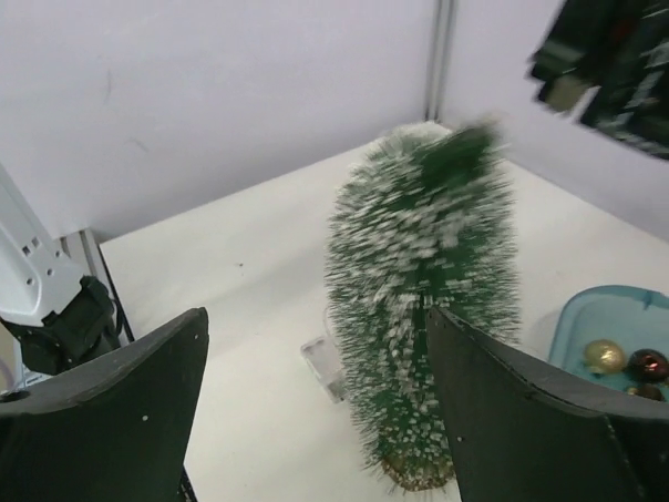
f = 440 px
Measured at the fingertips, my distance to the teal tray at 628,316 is 0.450 metres.
